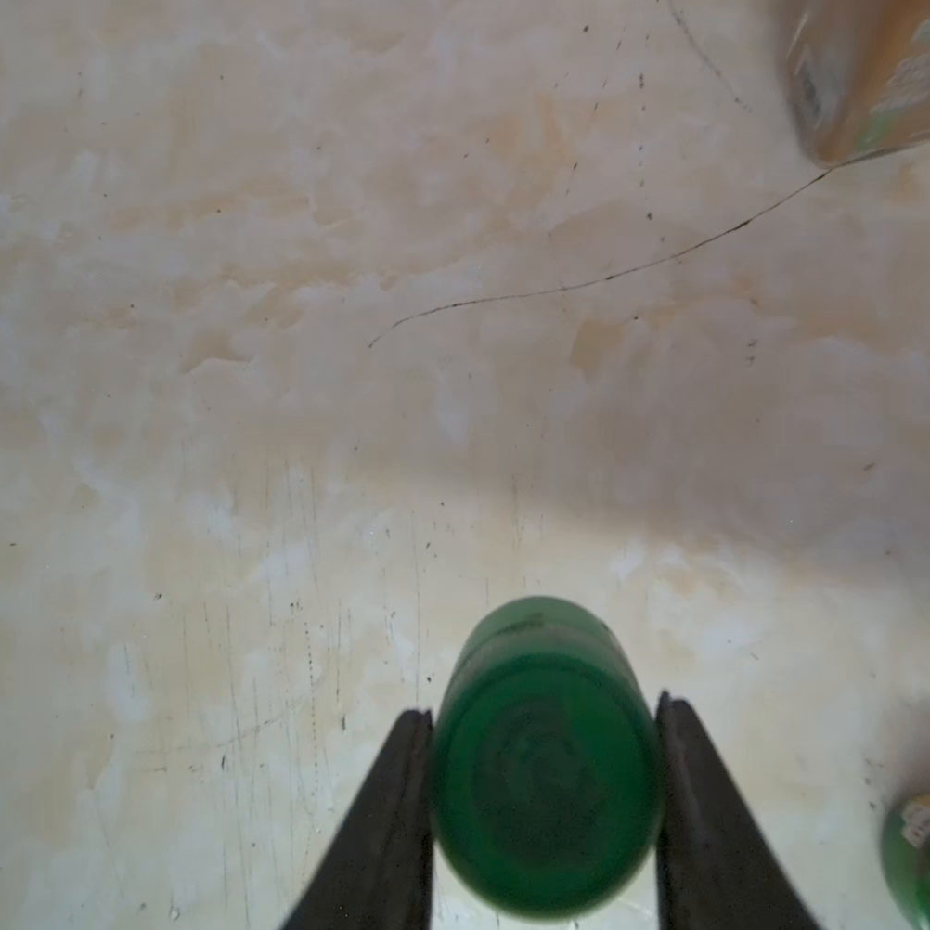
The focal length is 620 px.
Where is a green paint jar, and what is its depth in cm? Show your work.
Location: (547, 752)
Opposite edges: (432, 758), (660, 758)
Span in pixels = 660 − 432 = 228 px
True span ≈ 3.1 cm
Depth = focal length × true span / span in pixels = 620 × 3.1 / 228 = 8.4 cm
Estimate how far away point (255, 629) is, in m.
0.207
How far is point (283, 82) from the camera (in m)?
0.250
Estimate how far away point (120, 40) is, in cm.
26.6
